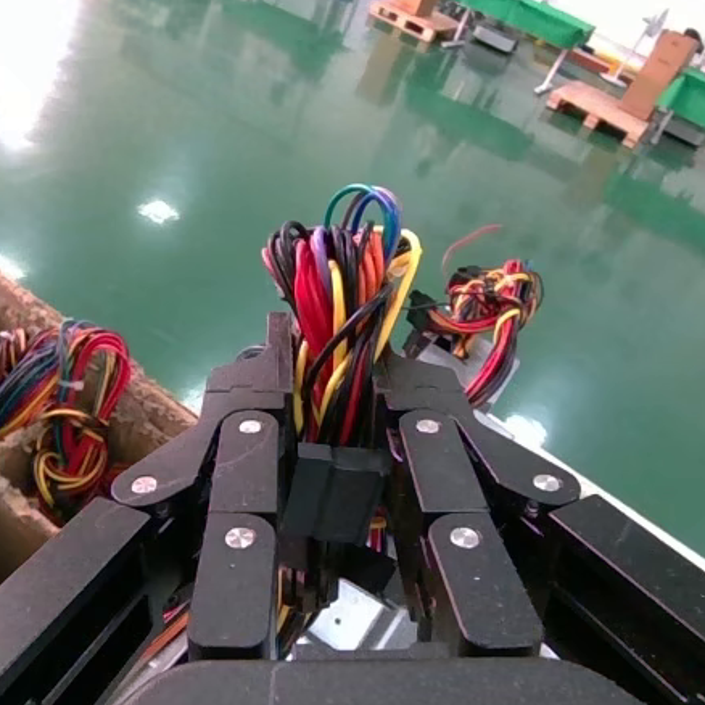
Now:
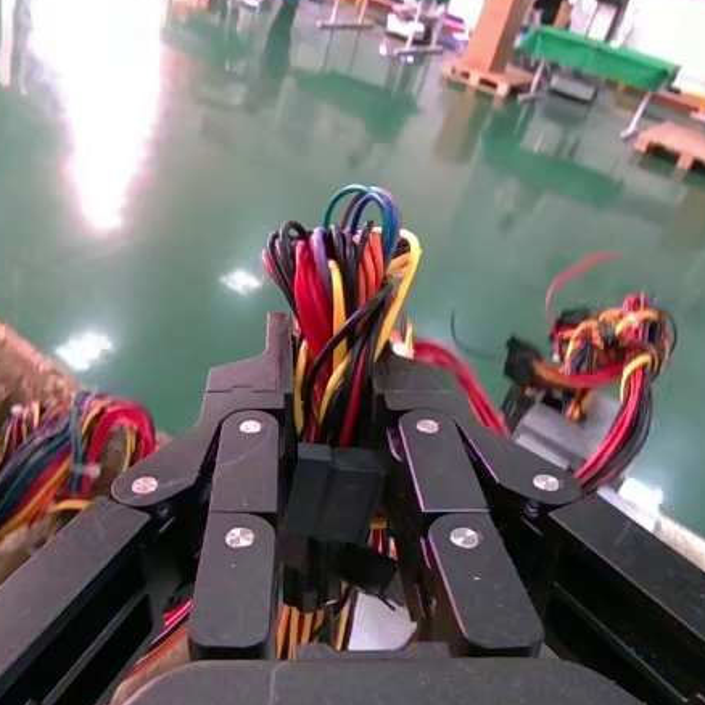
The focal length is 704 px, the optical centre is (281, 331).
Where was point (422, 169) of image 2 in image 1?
[345, 109]
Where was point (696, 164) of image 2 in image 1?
[600, 125]
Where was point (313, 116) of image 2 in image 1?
[237, 46]
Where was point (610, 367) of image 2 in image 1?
[490, 317]
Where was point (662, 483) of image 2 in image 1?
[542, 419]
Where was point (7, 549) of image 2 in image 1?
[8, 446]
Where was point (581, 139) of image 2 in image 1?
[499, 90]
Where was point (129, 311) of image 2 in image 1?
[52, 238]
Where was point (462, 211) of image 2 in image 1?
[381, 155]
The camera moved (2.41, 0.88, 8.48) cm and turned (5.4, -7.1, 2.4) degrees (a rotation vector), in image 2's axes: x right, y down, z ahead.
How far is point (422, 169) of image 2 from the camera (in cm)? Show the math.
In image 1: (345, 109)
Lens distortion: small
With the camera's turn undone = (345, 109) rotated by (-5.4, 7.1, -2.4) degrees = (424, 173)
Parallax in y = 173 − 169 = 4 px, too small to triangulate
Depth ≈ 415.3 cm
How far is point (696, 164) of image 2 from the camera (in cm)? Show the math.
In image 1: (600, 125)
Lens distortion: small
With the camera's turn undone = (600, 125) rotated by (-5.4, 7.1, -2.4) degrees = (694, 169)
Parallax in y = 169 − 164 = 5 px, too small to triangulate
Depth ≈ 545.2 cm
